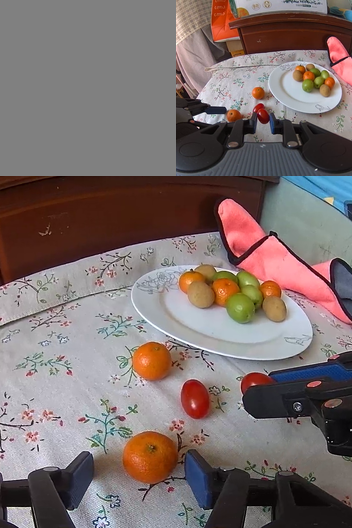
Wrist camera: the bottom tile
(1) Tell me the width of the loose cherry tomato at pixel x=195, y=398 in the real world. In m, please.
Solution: ~0.021 m
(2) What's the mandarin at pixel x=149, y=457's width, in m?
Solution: ~0.030 m
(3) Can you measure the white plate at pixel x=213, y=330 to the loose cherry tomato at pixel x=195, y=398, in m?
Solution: ~0.101 m
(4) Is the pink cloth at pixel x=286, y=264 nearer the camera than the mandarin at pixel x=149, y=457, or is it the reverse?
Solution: the mandarin
